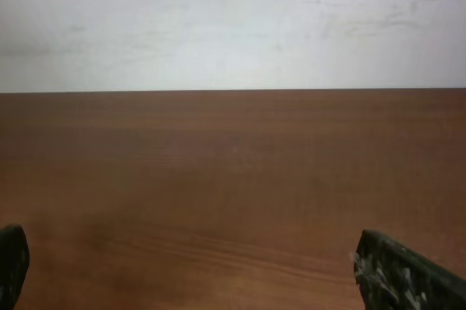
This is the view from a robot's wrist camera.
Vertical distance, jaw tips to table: 12.4 inches
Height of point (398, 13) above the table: 5.9 inches
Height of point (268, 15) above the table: 6.4 inches
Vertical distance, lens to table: 15.6 inches
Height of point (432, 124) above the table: 0.0 inches
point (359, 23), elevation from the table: 5.3 inches
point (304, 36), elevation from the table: 4.6 inches
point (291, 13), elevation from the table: 6.5 inches
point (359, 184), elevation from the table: 0.0 inches
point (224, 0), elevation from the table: 7.9 inches
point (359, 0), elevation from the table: 7.0 inches
